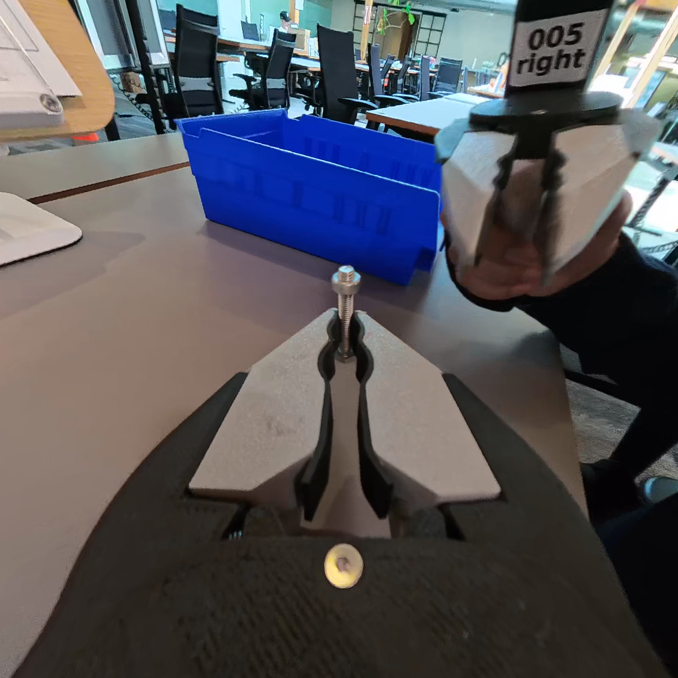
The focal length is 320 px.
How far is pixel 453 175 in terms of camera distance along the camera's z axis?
0.430ft

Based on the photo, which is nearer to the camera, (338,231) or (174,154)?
(338,231)

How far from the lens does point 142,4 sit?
722 millimetres

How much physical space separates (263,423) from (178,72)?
3.247m

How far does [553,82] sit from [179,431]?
0.252m

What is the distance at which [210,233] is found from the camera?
379 mm

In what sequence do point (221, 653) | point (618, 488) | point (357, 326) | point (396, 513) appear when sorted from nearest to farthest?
point (221, 653), point (396, 513), point (357, 326), point (618, 488)

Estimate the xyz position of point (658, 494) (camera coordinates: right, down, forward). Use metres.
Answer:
(1.022, 0.500, 0.993)

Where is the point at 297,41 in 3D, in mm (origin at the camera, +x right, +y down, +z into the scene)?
(-625, -4503, 4927)

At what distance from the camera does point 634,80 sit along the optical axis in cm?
489.3

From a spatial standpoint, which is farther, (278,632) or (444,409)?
(444,409)

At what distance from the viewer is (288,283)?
12.74 inches

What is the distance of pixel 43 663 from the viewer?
0.144ft

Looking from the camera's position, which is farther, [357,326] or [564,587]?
[357,326]

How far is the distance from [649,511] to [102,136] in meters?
3.923

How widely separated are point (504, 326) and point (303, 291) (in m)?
0.204

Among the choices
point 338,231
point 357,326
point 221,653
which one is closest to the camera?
point 221,653

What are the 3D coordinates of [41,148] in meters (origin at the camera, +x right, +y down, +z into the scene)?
(-2.382, -1.524, 2.644)

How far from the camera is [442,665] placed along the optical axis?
40 mm

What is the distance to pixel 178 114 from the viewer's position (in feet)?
8.431

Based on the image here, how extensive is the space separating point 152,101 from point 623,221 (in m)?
0.976

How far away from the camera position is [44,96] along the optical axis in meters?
0.246

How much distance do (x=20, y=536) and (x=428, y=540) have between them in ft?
0.622
